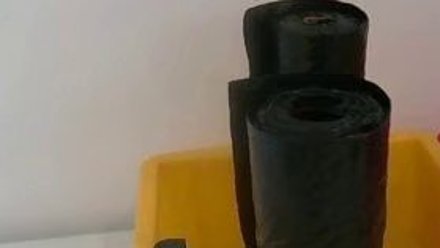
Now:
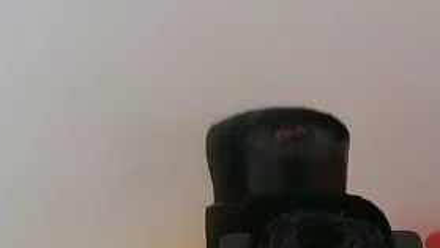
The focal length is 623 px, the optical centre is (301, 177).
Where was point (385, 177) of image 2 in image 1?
[404, 78]
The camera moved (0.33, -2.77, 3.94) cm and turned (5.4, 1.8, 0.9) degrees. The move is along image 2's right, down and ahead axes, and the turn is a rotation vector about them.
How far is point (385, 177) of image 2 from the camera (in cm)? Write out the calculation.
Same point in image 1: (404, 78)
Lens distortion: small
With the camera's turn undone = (404, 78) rotated by (-5.4, -1.8, -0.9) degrees = (382, 136)
Parallax in y = 136 - 177 = -41 px
Pixels from centre = 136 - 177 = -41 px
Depth = (focal length * move down - pixels from centre * move ahead) / parallax = (623 * (-2.77) - (-41) * 3.94) / (-41) = (-1725.71 - (-161.54)) / (-41) = -1564.17 / (-41) = 38.2 cm
